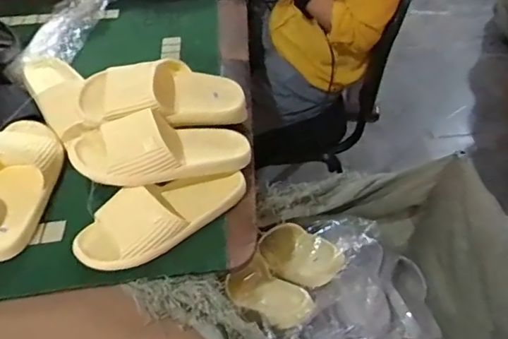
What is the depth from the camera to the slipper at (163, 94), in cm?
79.5
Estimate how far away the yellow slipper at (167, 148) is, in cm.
73.3
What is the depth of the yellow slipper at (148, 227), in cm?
72.1
